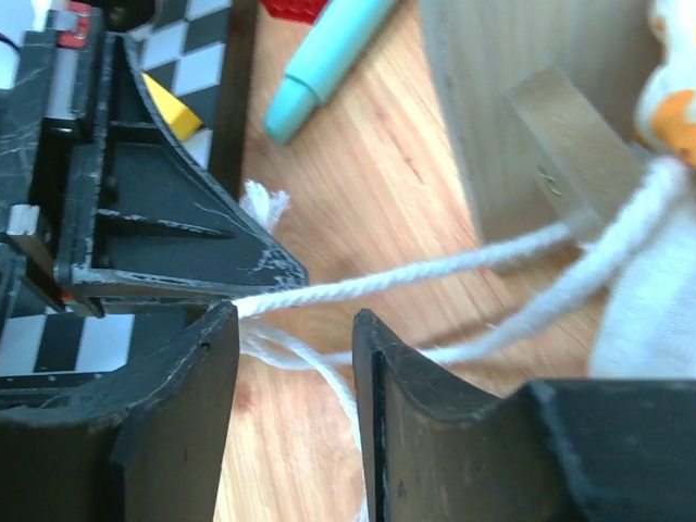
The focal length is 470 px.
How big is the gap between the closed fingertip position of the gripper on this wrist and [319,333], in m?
0.099

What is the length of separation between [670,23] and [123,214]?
0.152 metres

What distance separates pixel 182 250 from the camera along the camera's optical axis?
0.164 m

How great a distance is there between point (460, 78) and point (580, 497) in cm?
9.6

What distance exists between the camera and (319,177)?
0.923ft

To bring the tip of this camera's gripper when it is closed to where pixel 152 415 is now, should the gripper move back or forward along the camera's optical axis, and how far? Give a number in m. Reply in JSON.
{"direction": "back", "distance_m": 0.078}

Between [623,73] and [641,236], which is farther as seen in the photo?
[623,73]

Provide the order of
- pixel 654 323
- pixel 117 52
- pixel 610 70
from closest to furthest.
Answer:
pixel 654 323 → pixel 610 70 → pixel 117 52

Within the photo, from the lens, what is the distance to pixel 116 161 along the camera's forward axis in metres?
0.165

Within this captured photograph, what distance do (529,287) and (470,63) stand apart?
0.137 metres

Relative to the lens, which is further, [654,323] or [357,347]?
[357,347]

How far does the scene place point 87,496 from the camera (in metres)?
0.055

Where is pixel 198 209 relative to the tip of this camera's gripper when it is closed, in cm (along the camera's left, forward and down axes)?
(3.9, 2.2, -3.6)

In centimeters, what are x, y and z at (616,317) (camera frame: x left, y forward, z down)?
(-5.1, 9.3, 1.1)

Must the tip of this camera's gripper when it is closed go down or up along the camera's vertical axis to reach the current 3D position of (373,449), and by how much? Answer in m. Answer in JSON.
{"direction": "down", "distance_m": 0.020}

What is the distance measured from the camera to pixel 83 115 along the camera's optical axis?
0.144 meters

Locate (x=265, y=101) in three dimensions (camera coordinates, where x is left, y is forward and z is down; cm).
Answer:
(5.8, 32.1, -11.1)

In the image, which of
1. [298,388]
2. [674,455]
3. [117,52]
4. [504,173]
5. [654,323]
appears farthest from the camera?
[298,388]

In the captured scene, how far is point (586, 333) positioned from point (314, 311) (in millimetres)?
127

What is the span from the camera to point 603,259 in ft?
0.301

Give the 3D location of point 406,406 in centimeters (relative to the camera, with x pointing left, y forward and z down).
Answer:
(-0.9, 7.2, 2.2)

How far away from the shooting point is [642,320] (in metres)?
0.089

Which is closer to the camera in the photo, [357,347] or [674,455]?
[674,455]

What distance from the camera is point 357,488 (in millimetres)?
211

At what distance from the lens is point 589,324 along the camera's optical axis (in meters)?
0.204

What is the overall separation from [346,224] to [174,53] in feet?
0.592

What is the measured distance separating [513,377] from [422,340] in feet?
0.139
